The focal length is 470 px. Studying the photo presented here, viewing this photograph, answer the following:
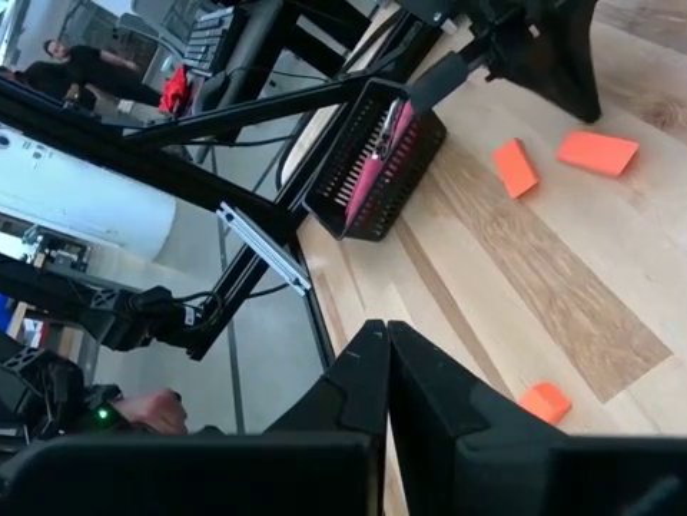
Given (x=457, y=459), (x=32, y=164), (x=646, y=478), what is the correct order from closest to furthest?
(x=646, y=478), (x=457, y=459), (x=32, y=164)

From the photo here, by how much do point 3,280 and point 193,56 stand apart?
31.61 inches

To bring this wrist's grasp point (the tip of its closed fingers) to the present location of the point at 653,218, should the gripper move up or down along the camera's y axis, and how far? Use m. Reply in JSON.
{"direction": "up", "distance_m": 0.042}

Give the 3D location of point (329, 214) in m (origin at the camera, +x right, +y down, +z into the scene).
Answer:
(-0.014, -0.046, 0.488)

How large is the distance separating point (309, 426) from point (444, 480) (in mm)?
20

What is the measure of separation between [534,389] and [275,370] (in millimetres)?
1974

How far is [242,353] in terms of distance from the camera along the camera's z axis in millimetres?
2484

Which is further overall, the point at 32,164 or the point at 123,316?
the point at 32,164

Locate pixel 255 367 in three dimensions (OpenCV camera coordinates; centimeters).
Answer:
(-44.0, 54.8, 232.1)

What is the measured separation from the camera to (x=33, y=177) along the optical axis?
11.715ft

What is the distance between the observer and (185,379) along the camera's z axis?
118.13 inches

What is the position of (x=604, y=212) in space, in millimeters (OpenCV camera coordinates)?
(169, -29, 299)

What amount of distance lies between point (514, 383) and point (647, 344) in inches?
3.31

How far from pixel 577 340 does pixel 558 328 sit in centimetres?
1.4

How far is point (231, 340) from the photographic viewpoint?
2653 mm

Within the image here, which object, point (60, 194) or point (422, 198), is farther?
point (60, 194)

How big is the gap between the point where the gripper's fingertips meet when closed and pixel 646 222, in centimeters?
24.3

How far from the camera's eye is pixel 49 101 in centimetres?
46.4

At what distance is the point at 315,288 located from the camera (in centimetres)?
54.5

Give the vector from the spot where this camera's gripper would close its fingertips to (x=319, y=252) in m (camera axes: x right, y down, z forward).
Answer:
(-0.039, -0.025, 0.455)

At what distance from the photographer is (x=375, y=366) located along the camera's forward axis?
0.261ft

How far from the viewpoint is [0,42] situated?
4229mm

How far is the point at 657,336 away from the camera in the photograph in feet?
0.83

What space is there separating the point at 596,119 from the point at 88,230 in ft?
13.90

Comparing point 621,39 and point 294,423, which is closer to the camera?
point 294,423

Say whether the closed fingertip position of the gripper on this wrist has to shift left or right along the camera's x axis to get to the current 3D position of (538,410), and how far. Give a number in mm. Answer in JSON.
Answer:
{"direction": "right", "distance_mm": 108}

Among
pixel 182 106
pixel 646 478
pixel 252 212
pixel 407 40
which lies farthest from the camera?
pixel 182 106
